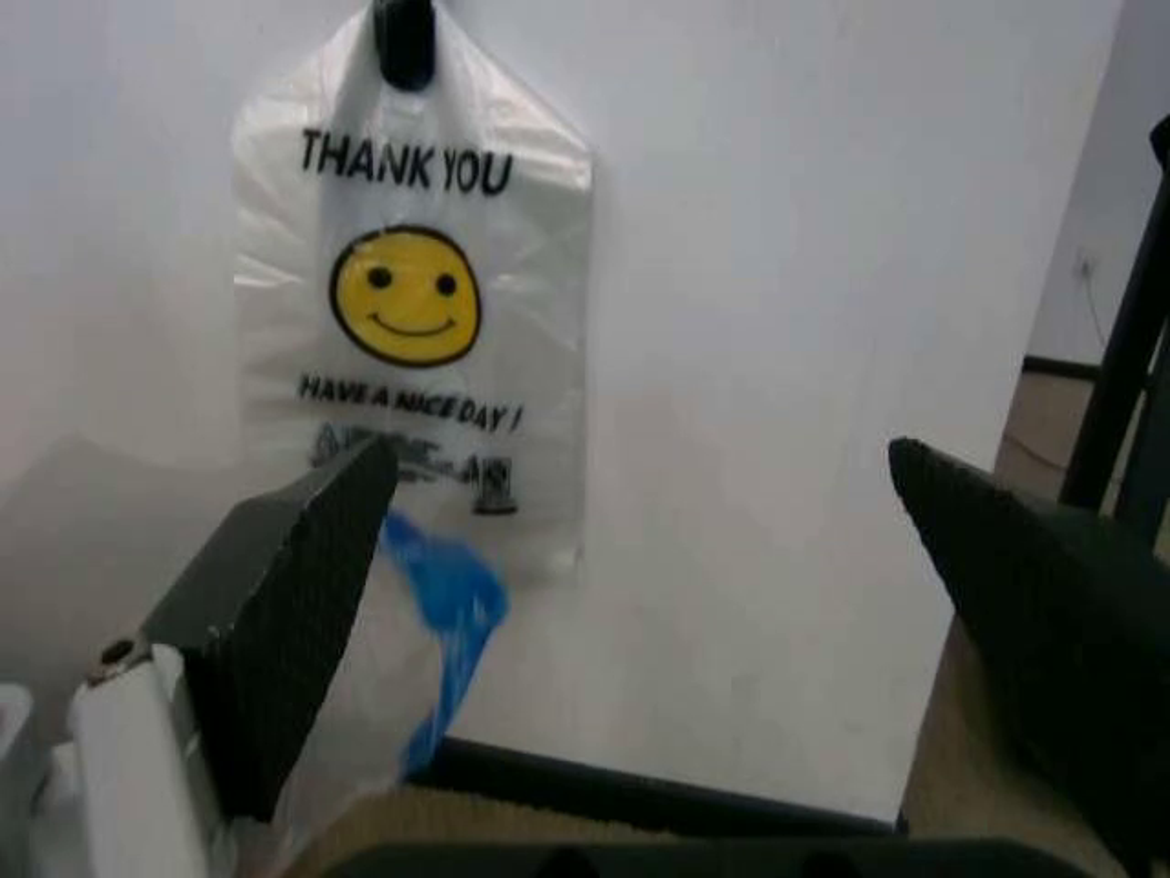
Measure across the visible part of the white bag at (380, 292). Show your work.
True span ≈ 29.7 cm
Opposite edges: (235, 288), (584, 298)
Apparent span = √((584 − 235)² + (298 − 288)²) = 349 px
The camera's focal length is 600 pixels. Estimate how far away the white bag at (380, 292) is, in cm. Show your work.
Depth = focal length × true span / apparent span = 600 × 29.7 / 349 = 51.1 cm
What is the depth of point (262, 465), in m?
0.546
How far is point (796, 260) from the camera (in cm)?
47.6
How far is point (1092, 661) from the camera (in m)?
0.078
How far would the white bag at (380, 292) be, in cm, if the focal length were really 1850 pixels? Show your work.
Depth = focal length × true span / apparent span = 1850 × 29.7 / 349 = 157.4 cm
